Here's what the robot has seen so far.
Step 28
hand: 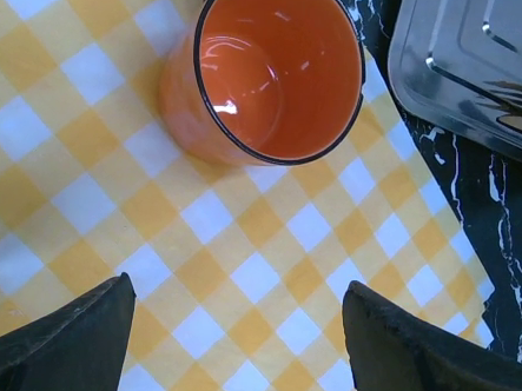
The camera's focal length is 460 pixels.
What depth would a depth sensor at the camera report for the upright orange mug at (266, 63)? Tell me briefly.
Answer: Estimated at 293 mm.
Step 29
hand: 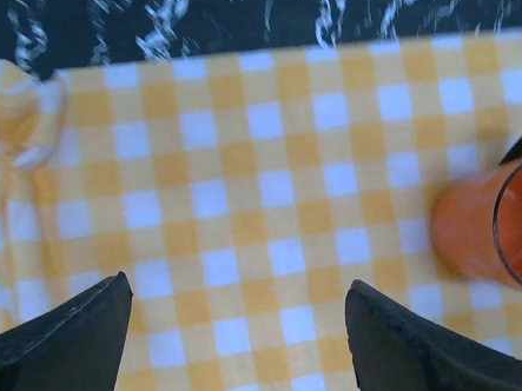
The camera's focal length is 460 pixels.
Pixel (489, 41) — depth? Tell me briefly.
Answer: 382 mm, roughly.
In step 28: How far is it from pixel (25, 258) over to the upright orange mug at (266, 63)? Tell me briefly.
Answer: Best guess: 182 mm.
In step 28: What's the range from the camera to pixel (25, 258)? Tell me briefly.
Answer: Somewhere near 241 mm.
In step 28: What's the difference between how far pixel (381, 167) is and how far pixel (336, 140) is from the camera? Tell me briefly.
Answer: Estimated 112 mm.
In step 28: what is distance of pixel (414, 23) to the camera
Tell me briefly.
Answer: Estimated at 352 mm.
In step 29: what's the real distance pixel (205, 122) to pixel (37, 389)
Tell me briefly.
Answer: Best guess: 283 mm.
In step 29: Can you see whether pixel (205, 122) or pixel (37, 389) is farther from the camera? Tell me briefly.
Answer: Pixel (205, 122), by depth.
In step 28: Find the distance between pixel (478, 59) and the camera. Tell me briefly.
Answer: Looks like 379 mm.
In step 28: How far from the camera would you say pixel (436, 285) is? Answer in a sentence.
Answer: It's about 362 mm away.
